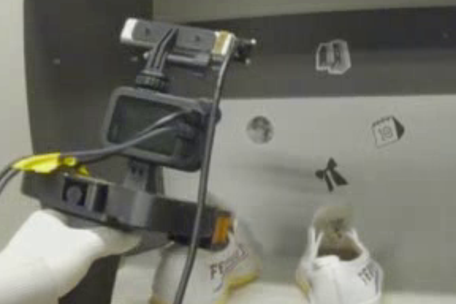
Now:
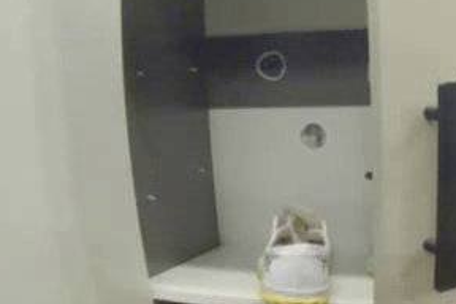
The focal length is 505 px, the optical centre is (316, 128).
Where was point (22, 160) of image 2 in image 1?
out of view
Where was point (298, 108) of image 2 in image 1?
[247, 99]
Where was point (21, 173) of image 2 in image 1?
out of view
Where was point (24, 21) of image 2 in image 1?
out of view
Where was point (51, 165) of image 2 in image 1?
out of view
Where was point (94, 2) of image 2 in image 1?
out of view
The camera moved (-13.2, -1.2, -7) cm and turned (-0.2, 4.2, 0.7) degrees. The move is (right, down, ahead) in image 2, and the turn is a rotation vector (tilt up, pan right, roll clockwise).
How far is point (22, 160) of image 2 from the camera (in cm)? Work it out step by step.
In image 1: out of view, so can't triangulate
Depth by eye ≈ 36.3 cm
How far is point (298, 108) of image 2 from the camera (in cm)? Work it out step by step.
In image 1: (247, 99)
Lens distortion: too large to triangulate
Depth by eye ≈ 75.0 cm
